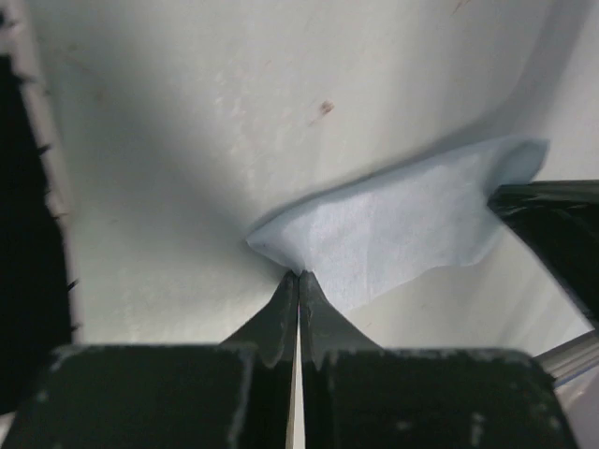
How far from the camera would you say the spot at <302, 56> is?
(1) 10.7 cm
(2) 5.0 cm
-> 1
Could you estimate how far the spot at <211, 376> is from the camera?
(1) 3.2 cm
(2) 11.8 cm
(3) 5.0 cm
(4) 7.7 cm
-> 1
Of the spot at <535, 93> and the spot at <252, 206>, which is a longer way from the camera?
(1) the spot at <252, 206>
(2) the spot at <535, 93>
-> 2
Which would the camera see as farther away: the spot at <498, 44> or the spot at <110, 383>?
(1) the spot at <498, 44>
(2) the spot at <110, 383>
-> 1
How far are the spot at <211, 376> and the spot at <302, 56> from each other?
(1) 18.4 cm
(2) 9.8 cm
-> 2
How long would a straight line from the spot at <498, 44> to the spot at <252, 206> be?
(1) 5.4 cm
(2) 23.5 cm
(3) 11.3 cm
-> 3
